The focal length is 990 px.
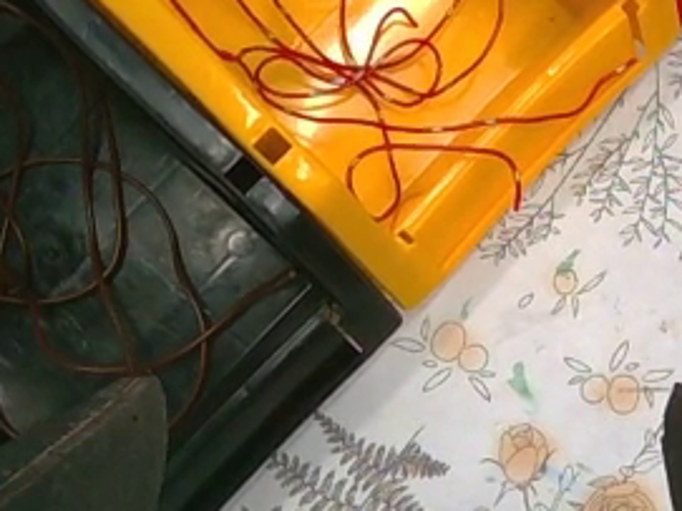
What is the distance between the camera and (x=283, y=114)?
30.9 cm

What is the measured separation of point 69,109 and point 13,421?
0.097 metres

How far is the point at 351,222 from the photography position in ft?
0.821

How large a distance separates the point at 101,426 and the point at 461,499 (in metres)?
0.210

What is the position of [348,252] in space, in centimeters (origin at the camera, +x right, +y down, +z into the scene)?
(0.2, -0.1, 25.6)

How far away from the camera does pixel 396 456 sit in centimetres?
31.4

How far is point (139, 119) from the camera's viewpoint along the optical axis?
12.25 inches

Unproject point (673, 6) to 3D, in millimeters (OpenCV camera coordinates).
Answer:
(96, -72, 281)

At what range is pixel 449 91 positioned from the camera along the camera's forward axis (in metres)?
0.312

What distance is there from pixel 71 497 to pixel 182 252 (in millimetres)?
201

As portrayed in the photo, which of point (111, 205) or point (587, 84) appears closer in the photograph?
point (587, 84)

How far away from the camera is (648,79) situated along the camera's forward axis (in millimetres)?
322

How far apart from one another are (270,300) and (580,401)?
0.106 meters

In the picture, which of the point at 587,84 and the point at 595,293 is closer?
the point at 587,84

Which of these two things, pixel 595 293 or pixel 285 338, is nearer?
pixel 285 338

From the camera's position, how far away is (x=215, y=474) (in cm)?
27.2

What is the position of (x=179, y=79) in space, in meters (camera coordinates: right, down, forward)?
(-0.037, -0.041, 0.237)

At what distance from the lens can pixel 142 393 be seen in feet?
0.466

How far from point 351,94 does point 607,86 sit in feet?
0.259

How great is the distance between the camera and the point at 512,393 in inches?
12.46

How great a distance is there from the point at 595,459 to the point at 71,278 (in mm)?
176
